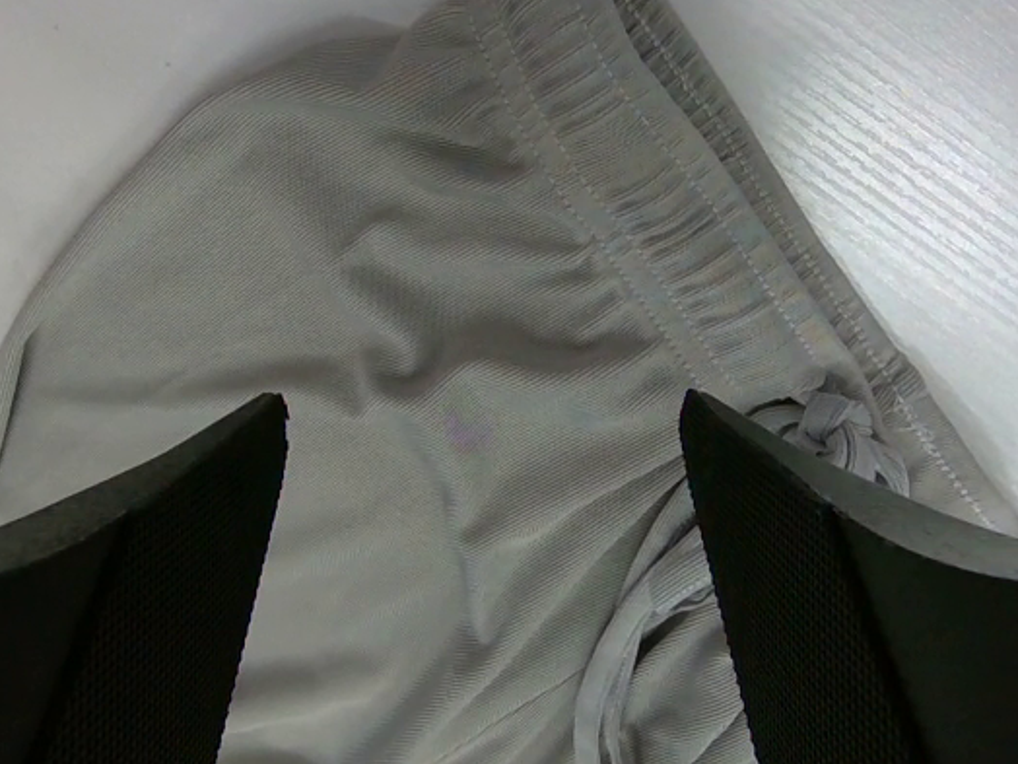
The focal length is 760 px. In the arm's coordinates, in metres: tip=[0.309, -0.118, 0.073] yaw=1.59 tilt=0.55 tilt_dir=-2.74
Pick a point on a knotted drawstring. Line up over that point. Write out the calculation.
Knotted drawstring: pixel (669, 584)
Spot straight below the gripper: (528, 314)
Gap right in the picture: about 0.041 m
Gap up in the picture: about -0.079 m
Picture right, in the arm's axes = (cos(yaw), sin(yaw)) = (cos(1.59), sin(1.59)) = (-0.019, 1.000)
Picture up, in the arm's axes = (-sin(yaw), cos(yaw)) = (-1.000, -0.019)
Move = gap right * picture right + gap up * picture up = 0.041 * (-0.019, 1.000) + (-0.079) * (-1.000, -0.019) = (0.078, 0.043) m
Target = tip + move = (0.309, -0.118) + (0.078, 0.043) = (0.387, -0.075) m
Length of the move = sqrt(0.078^2 + 0.043^2) = 0.089 m
Lined up to begin with (within 0.02 m)? 0.089 >= 0.02, so no
